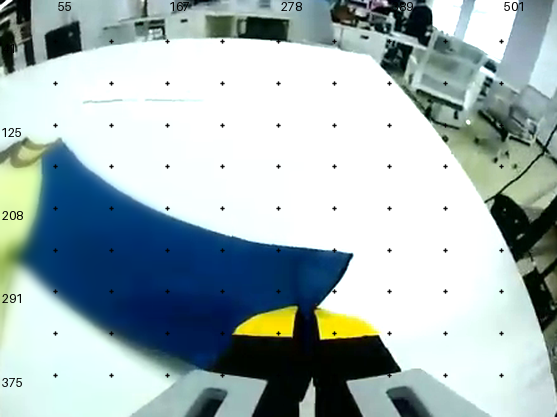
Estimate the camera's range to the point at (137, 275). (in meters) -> 0.180
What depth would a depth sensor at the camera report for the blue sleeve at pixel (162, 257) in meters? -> 0.190
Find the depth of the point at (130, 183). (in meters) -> 0.263
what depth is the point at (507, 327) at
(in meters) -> 0.158
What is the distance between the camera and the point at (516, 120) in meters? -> 1.824
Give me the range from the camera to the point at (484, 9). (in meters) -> 2.557
